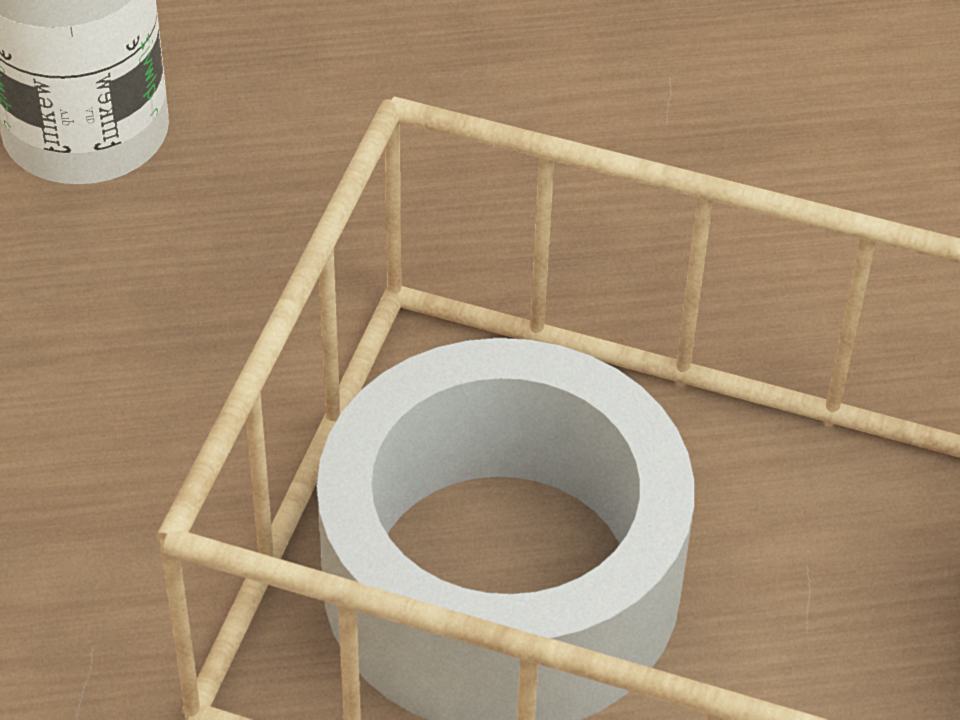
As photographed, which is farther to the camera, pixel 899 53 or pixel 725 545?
pixel 899 53

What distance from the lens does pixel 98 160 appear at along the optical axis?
0.810 metres

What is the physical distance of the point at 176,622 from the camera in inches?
25.18

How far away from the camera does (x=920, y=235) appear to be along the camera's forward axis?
0.683m

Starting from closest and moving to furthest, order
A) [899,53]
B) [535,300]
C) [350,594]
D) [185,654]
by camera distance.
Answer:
[350,594], [185,654], [535,300], [899,53]

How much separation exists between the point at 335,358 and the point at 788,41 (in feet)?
0.794

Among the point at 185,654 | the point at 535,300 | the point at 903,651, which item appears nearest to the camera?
the point at 185,654

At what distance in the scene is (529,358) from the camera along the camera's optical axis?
709 millimetres

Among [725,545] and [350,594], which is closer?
[350,594]

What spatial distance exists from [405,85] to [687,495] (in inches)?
9.24

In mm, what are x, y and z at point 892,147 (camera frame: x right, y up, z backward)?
(143, 74, -835)

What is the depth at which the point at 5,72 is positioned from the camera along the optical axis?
786 millimetres

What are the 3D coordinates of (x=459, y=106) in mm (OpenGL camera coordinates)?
(-7, 89, -844)

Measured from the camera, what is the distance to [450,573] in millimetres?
718

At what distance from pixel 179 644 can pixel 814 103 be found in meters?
0.328

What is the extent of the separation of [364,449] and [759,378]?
14.8 cm

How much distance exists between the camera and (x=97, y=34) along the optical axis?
76.8cm

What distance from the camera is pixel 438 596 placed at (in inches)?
25.77

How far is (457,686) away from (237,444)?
0.407 ft

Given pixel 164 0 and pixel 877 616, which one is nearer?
pixel 877 616

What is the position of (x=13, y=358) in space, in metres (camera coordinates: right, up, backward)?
(-0.149, 0.000, -0.767)

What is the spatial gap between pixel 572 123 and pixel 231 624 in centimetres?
23.9

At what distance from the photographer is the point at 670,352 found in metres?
0.774
